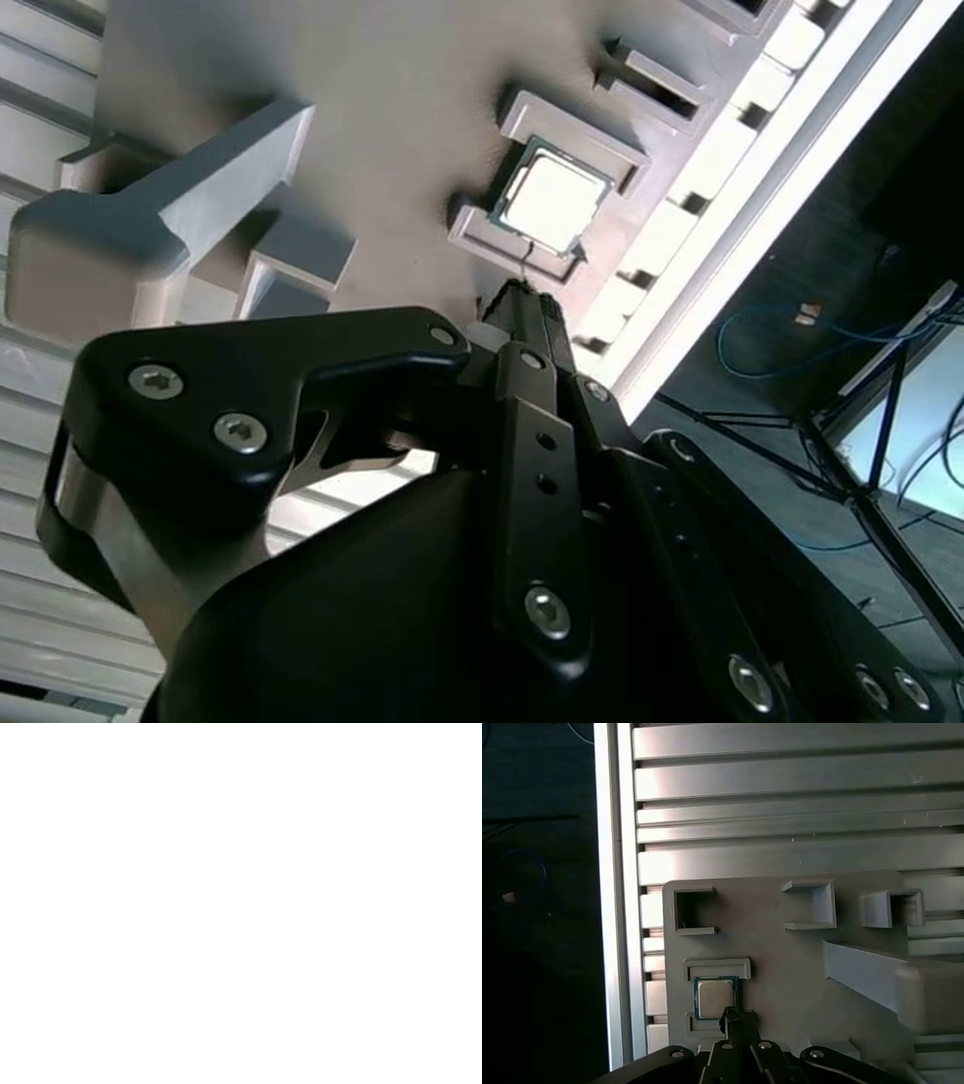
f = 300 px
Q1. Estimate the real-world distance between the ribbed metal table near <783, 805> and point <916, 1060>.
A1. 263 millimeters.

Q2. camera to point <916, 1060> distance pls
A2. 268 millimeters.

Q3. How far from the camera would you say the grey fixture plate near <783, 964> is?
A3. 266 millimeters.

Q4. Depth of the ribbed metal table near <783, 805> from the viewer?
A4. 278 millimeters.

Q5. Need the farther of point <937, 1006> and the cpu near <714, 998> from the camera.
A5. The cpu near <714, 998>.

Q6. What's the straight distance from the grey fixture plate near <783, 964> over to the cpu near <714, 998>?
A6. 68 millimeters.

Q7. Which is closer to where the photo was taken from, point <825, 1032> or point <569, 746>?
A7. Point <825, 1032>.

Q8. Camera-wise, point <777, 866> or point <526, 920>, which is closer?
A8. Point <777, 866>.

